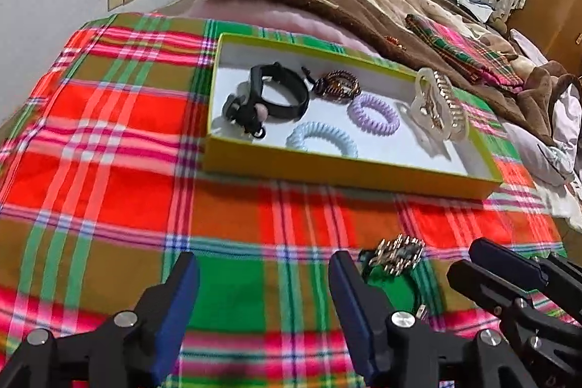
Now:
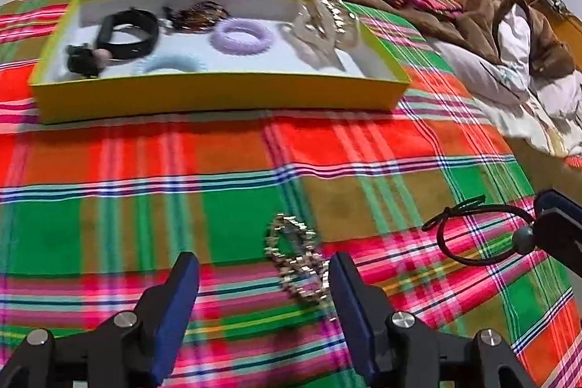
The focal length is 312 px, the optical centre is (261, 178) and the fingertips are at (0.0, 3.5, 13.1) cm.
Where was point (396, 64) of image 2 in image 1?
[491, 160]
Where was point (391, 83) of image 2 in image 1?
[490, 182]
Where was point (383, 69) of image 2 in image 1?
[480, 163]
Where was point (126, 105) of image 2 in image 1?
[293, 173]
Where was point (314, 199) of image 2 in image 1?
[438, 278]
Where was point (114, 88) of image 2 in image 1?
[289, 157]
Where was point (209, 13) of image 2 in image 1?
[345, 85]
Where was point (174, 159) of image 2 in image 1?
[338, 232]
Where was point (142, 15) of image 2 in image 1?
[288, 75]
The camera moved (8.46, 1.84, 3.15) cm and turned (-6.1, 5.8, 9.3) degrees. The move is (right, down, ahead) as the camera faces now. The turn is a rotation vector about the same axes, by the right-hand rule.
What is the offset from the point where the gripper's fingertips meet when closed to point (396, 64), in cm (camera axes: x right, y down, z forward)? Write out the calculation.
Match in image 1: (491, 160)
Lens distortion: too large to triangulate
Estimated depth ≈ 23.9 cm
Right of the camera ≈ 11.6 cm
Down from the camera ≈ -9.8 cm
From the fingertips = (right, down, depth) - fingertips = (11.6, -9.8, 23.9) - (0.0, 3.5, 13.1) = (11.6, -13.3, 10.8) cm
Between the fingers? no
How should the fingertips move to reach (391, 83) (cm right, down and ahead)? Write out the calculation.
Match in image 1: (490, 182)
Lens distortion: too large to triangulate
Estimated depth ≈ 21.9 cm
Right of the camera ≈ 10.0 cm
Down from the camera ≈ -7.3 cm
From the fingertips = (right, down, depth) - fingertips = (10.0, -7.3, 21.9) - (0.0, 3.5, 13.1) = (10.0, -10.8, 8.8) cm
Between the fingers? no
